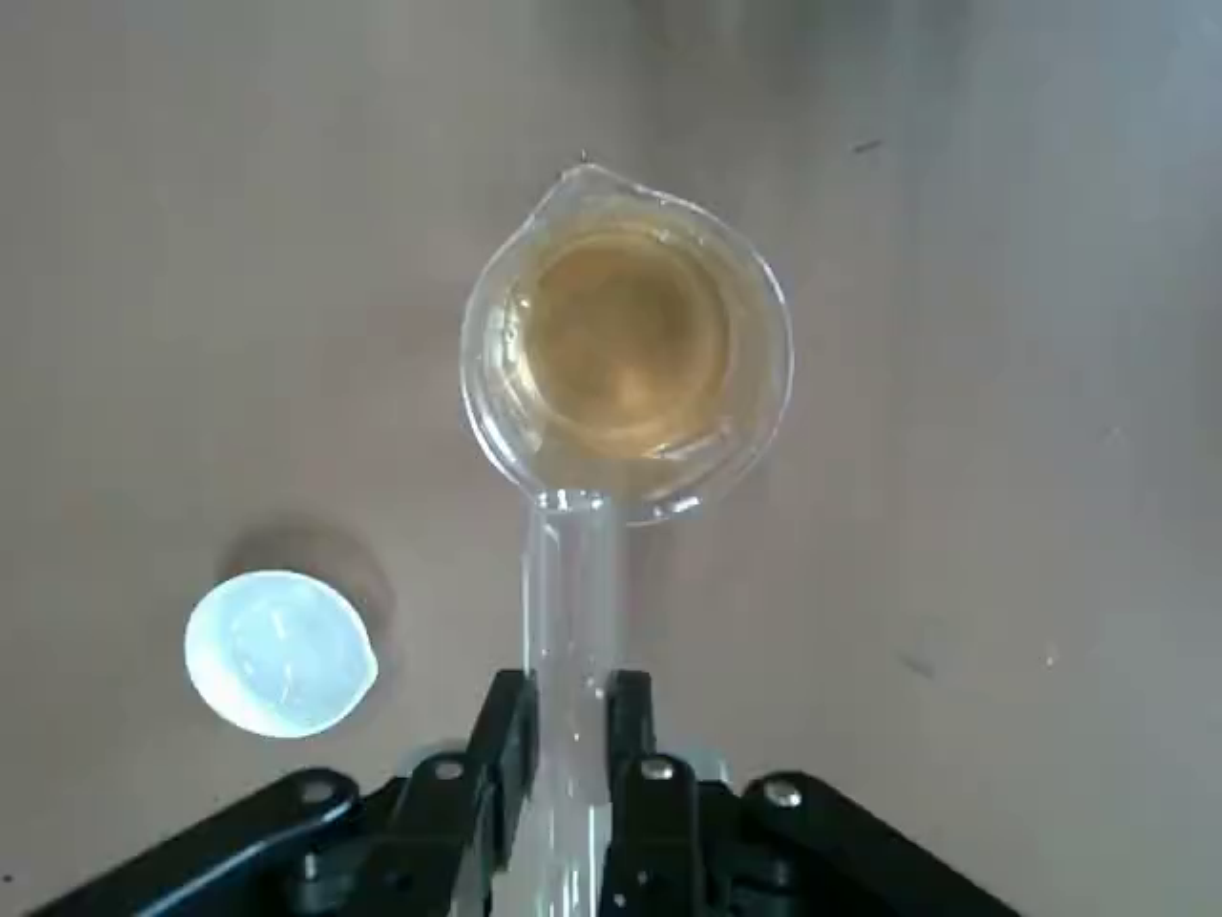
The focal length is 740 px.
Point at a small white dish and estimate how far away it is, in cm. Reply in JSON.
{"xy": [281, 660], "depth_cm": 27.2}
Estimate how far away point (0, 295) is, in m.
0.250
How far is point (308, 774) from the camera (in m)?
0.106
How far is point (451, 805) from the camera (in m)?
0.101
